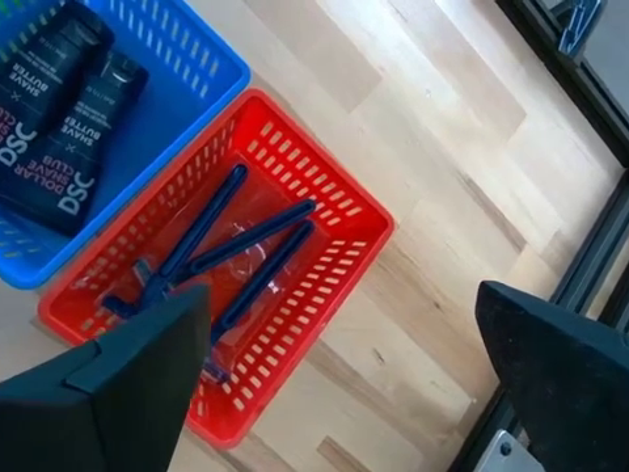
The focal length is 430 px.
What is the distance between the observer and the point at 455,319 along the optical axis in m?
0.325

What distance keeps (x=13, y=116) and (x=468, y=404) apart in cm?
34.8

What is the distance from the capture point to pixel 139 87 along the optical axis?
245mm

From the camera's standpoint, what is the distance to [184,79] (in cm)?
26.1

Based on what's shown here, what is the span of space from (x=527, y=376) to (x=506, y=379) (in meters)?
0.011

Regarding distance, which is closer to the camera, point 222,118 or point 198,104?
point 222,118

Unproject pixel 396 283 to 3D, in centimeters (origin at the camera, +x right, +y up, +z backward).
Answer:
(5.9, -3.5, -31.0)

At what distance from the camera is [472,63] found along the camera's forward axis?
35.1 cm

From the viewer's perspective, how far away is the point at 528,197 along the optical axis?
0.359m

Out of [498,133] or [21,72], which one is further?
[498,133]

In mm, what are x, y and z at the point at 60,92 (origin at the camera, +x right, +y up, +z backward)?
(-135, 77, -226)

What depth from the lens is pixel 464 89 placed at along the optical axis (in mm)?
346

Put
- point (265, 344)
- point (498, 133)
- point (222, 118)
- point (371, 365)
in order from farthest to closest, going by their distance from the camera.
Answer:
point (498, 133) → point (371, 365) → point (265, 344) → point (222, 118)

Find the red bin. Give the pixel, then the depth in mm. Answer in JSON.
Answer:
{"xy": [288, 315], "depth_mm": 259}

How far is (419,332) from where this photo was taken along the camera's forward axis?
314 mm

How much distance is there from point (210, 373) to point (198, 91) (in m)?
0.170

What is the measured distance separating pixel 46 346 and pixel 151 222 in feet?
0.297

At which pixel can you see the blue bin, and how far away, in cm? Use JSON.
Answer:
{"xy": [165, 121], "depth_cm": 26.1}

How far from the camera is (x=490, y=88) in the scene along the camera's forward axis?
35.6cm
